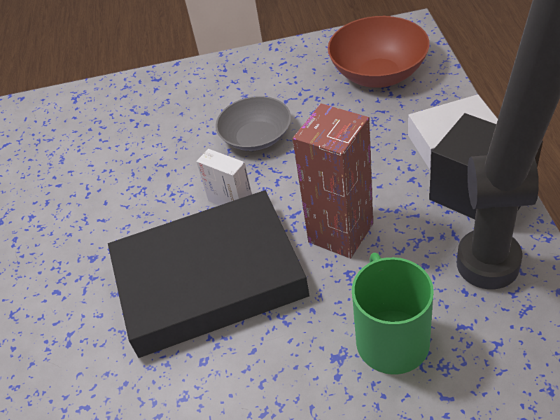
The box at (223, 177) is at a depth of 976 millimeters.
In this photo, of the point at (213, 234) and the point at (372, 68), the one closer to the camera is the point at (213, 234).
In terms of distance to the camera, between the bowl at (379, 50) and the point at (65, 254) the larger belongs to the bowl at (379, 50).
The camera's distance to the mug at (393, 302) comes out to 860 millimeters.
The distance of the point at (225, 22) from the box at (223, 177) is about 1826 millimeters.
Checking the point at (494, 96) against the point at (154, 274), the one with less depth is the point at (154, 274).
